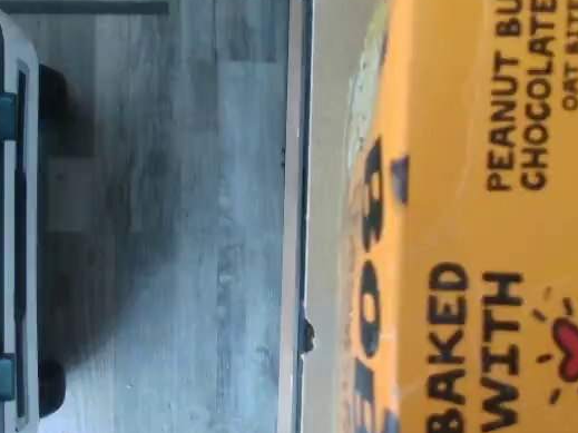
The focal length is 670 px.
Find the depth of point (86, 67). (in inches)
38.6
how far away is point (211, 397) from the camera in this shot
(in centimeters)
96.7
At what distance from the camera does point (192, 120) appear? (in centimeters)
98.2
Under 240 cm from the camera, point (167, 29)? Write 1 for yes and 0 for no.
1
